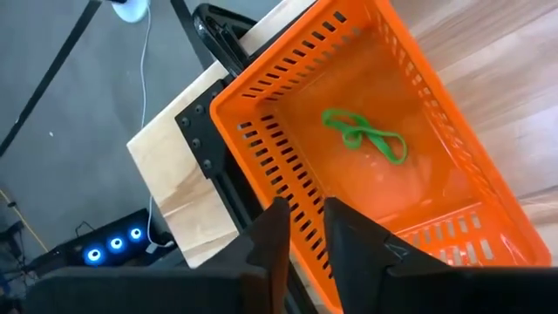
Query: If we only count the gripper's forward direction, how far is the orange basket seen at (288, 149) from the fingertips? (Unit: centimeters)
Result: 10.3 centimeters
